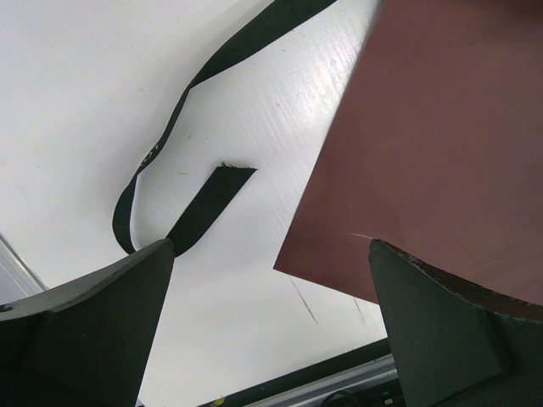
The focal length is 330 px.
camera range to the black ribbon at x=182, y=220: 27.8 centimetres
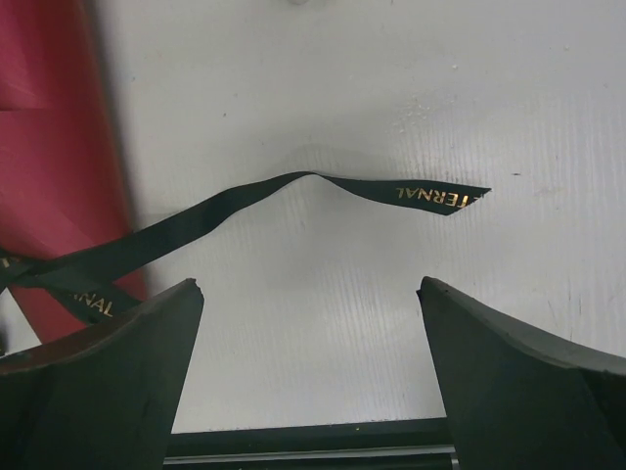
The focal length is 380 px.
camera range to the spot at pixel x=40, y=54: 23.3 centimetres
